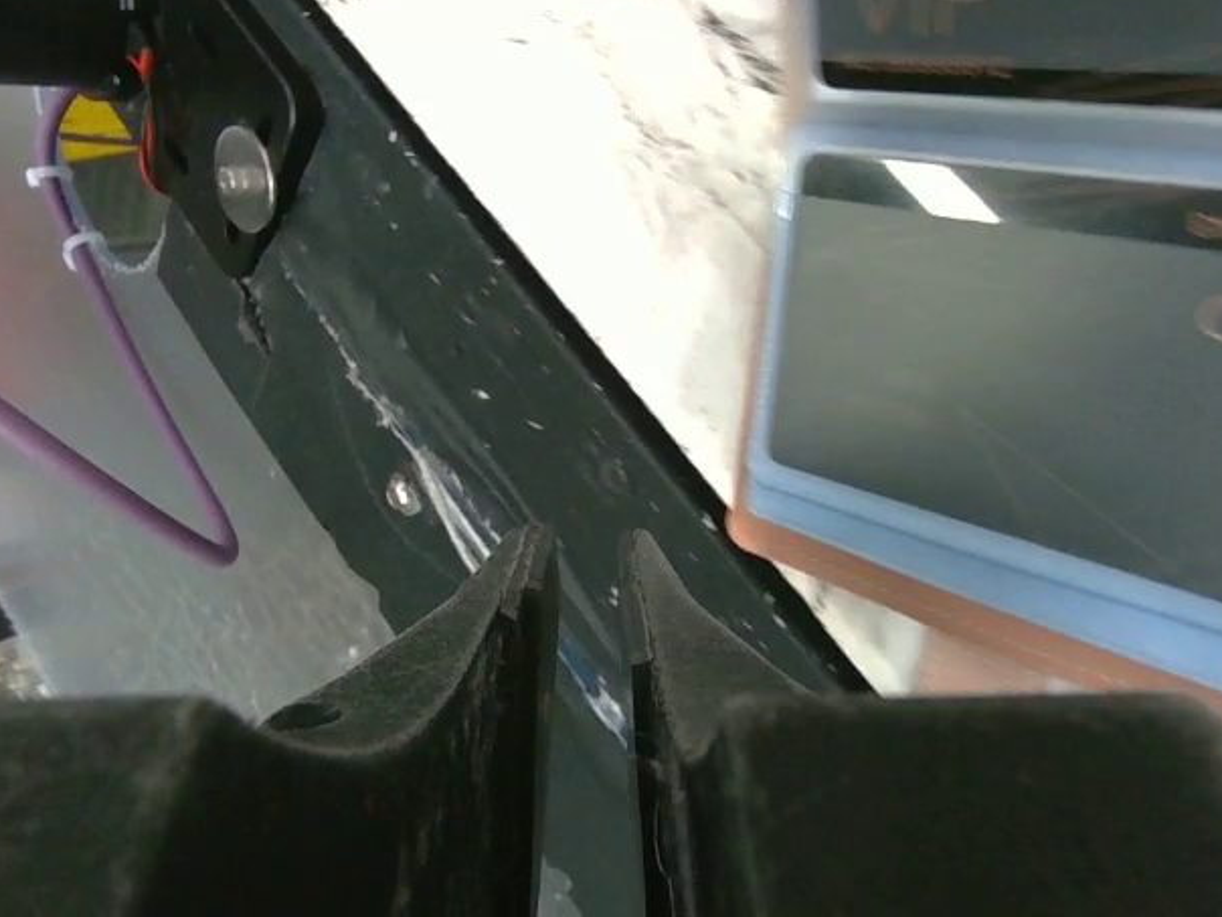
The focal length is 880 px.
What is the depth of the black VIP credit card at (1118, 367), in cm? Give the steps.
Real size ≈ 5.3 cm
Edge pixels: (1099, 562), (1137, 186)
Size in pixels = √((1137 - 1099)² + (562 - 186)²) = 378 px
Distance = focal length × real size / size in pixels = 880 × 5.3 / 378 = 12.3 cm
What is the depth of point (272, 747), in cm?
4.0
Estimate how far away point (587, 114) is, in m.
0.180
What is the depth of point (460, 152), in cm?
20.5
